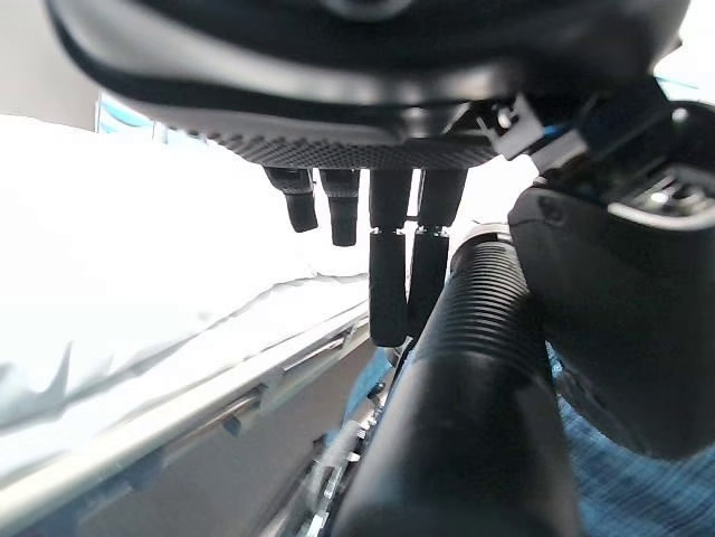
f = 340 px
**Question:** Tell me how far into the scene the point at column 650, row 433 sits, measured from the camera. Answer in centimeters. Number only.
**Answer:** 8

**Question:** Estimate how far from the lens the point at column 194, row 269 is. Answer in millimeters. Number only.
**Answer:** 328

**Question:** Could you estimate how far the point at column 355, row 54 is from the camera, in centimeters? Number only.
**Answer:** 5

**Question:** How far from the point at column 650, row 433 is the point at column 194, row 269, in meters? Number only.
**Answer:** 0.35

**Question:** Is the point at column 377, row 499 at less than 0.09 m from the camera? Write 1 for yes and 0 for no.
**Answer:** 1

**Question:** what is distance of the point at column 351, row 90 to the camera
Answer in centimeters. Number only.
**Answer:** 5

